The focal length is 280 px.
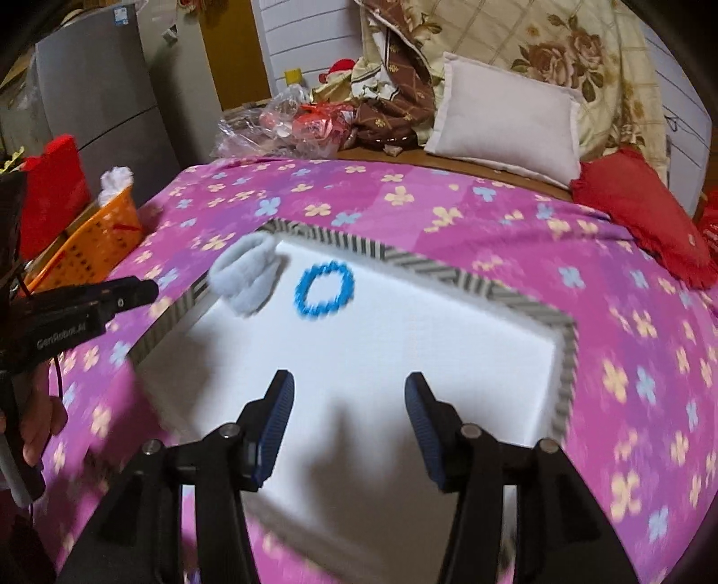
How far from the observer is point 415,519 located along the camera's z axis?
0.423 ft

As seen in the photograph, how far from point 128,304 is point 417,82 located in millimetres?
801

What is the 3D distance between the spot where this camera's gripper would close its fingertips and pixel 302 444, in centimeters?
8.0

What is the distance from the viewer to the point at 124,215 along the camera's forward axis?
376mm

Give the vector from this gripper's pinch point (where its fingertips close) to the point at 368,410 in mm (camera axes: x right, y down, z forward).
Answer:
(15, 36, 54)

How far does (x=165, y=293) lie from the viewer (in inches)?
12.19

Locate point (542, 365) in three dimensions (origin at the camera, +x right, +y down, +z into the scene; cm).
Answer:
(15.9, 4.7, 17.8)

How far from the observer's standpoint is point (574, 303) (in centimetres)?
21.4

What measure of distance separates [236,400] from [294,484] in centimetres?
8.3

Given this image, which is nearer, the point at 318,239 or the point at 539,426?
the point at 539,426

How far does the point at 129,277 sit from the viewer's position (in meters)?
0.173

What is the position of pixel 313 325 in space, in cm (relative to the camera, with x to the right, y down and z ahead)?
(-2.9, 1.6, 23.9)

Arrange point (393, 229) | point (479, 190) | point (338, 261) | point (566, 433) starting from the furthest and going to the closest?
1. point (479, 190)
2. point (393, 229)
3. point (338, 261)
4. point (566, 433)

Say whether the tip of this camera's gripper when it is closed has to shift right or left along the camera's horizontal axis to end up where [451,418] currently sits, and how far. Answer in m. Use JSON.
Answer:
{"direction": "right", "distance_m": 0.035}

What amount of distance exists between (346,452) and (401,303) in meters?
0.134

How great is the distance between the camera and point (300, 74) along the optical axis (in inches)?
29.36

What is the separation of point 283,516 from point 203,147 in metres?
1.721

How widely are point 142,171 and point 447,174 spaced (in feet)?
4.177

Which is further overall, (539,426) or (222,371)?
(222,371)

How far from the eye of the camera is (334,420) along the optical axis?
0.182 m

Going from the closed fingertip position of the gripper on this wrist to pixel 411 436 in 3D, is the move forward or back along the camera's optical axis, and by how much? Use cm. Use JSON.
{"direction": "forward", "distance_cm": 3.7}

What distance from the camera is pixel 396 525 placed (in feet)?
0.421

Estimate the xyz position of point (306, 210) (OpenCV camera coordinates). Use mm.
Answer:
(-59, -144, 387)

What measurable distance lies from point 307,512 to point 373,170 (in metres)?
0.506

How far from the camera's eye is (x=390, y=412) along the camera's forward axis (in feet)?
0.591

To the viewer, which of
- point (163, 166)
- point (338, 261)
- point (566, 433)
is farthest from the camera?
point (163, 166)

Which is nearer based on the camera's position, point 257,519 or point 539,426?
point 257,519
